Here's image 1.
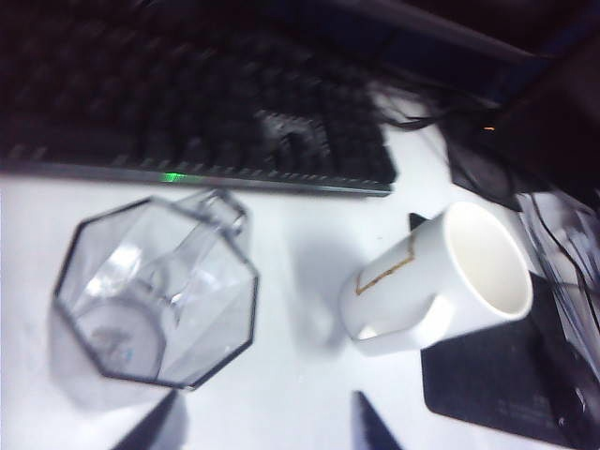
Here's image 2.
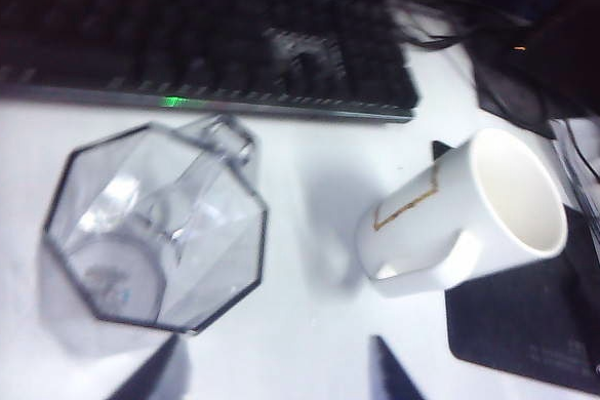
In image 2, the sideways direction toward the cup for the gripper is right.
